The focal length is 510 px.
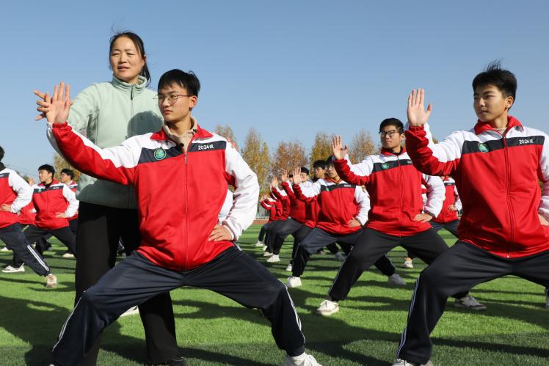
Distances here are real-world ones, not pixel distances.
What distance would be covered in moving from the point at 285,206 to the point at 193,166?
12083mm

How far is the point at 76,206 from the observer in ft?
37.1

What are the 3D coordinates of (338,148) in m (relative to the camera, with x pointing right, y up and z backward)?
(0.70, 0.37, -5.46)

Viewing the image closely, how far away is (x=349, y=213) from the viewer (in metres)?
9.31

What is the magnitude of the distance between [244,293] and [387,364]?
4.53ft

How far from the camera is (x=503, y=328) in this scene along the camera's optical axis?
5.22 metres

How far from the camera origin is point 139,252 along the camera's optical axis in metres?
3.65

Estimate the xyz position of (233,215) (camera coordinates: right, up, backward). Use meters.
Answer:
(-0.30, -0.24, -3.82)

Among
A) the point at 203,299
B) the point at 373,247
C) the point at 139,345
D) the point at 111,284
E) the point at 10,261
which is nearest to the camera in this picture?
the point at 111,284

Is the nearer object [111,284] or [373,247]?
[111,284]

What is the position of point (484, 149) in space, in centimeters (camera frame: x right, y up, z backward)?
(164, 26, -386)

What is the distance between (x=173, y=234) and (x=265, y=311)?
856 millimetres

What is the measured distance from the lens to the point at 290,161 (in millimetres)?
65285

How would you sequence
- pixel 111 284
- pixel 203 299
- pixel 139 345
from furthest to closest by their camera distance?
1. pixel 203 299
2. pixel 139 345
3. pixel 111 284

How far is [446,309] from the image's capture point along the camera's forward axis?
20.3ft

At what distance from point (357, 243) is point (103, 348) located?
9.85ft

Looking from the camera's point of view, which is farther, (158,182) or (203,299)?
(203,299)

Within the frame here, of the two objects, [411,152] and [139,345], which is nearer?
[411,152]

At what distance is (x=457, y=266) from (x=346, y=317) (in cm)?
244

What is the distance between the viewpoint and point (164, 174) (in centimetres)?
358

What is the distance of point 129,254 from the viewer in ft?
13.1

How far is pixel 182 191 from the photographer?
357 centimetres

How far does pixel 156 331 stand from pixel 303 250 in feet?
15.4
